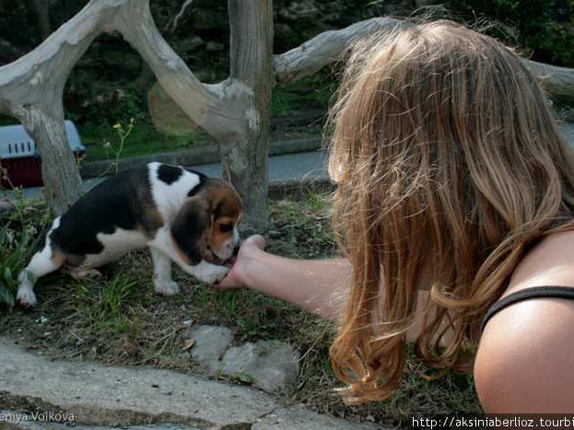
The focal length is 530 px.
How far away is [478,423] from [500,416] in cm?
150

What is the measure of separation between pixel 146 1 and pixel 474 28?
6.98 ft

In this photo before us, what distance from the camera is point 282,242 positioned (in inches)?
145

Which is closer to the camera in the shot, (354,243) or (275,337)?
(354,243)

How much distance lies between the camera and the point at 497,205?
4.59ft

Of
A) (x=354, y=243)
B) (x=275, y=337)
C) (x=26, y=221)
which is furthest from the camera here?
(x=26, y=221)

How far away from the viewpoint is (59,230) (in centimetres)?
330

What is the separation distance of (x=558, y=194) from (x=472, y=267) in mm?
301

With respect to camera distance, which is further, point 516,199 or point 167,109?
point 167,109

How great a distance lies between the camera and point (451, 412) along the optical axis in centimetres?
248

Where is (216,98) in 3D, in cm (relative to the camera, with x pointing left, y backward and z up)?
(46, -345, 75)

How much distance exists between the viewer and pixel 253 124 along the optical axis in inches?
139

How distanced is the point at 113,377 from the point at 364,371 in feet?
4.24

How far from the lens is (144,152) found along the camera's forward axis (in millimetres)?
8968

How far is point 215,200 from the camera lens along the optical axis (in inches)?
117

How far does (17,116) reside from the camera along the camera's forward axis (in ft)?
11.2

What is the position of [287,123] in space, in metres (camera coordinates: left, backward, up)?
(0.00, -10.15, 1.75)

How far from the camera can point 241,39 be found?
11.2ft

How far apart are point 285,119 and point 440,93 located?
353 inches

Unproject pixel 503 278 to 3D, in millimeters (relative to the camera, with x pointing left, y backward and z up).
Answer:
(-546, -1335, -160)

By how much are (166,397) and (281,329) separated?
0.73 metres

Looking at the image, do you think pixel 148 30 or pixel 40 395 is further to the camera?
pixel 148 30

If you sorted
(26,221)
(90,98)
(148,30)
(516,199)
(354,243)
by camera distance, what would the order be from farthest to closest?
(90,98)
(26,221)
(148,30)
(354,243)
(516,199)
